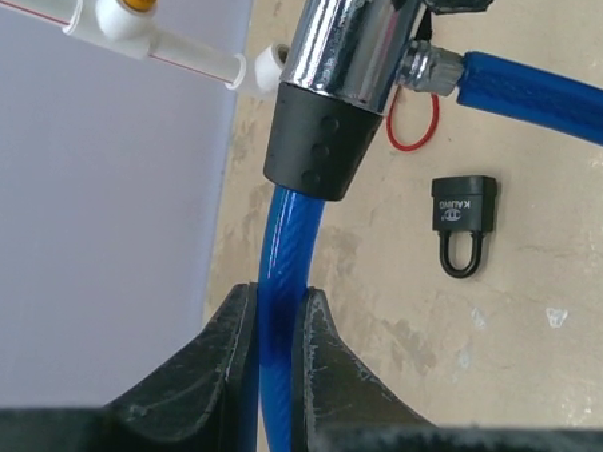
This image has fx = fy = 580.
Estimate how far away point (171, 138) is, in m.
0.83
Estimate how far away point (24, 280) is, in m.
0.71
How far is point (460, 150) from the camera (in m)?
0.54
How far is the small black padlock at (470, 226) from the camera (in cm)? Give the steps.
True size ≈ 5.0 cm
Opposite edges: (433, 226), (492, 226)
Size in the image = 492 − 433 = 59 px
Depth = focal length × true size ÷ size in the image = 580 × 5.0 ÷ 59 = 49.2 cm
